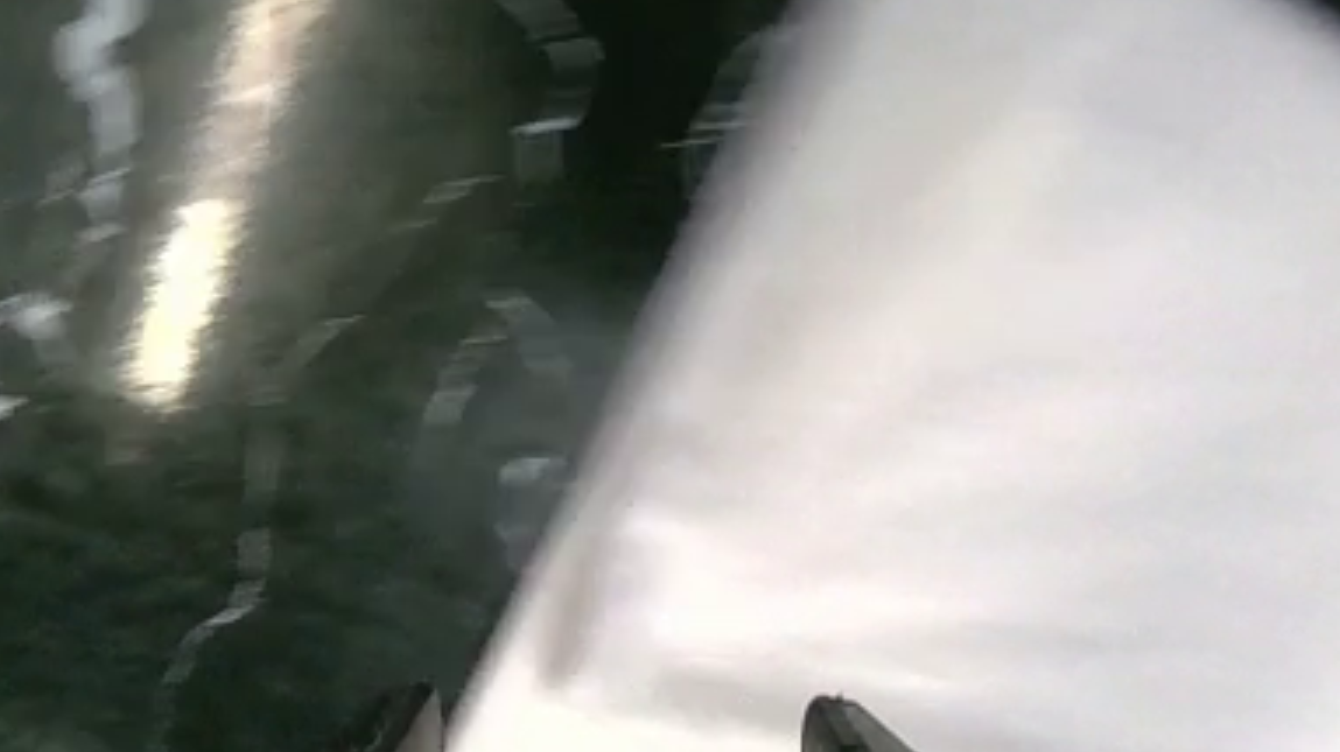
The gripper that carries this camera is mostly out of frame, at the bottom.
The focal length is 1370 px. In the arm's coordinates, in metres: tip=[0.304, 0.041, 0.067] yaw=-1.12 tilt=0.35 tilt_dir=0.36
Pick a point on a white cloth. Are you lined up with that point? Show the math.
White cloth: pixel (1142, 396)
Going straight down, the gripper lands at: (614, 486)
Gap right in the image ~ 0.075 m
Gap up in the image ~ 0.015 m
Image right, in the arm's axes = (cos(yaw), sin(yaw)) = (cos(-1.12), sin(-1.12)) = (0.436, -0.900)
Image up, in the arm's axes = (-sin(yaw), cos(yaw)) = (0.900, 0.436)
Move = gap right * image right + gap up * image up = 0.075 * (0.436, -0.900) + 0.015 * (0.900, 0.436) = (0.046, -0.061) m
New position = tip + move = (0.304, 0.041) + (0.046, -0.061) = (0.350, -0.020) m
Length of the move = sqrt(0.046**2 + (-0.061)**2) = 0.076 m
Lined up (within 0.02 m)? 0.076 >= 0.02, so no
